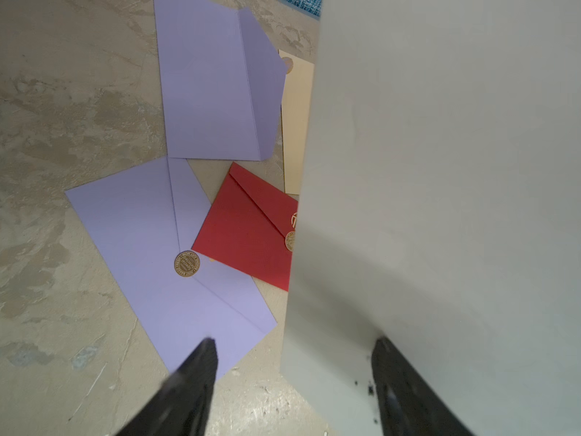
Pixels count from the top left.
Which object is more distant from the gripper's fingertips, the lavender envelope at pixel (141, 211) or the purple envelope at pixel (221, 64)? The purple envelope
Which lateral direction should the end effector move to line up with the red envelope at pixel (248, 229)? Left
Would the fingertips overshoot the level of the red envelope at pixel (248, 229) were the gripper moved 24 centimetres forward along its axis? Yes
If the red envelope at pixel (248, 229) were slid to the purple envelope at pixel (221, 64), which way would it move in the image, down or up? Up
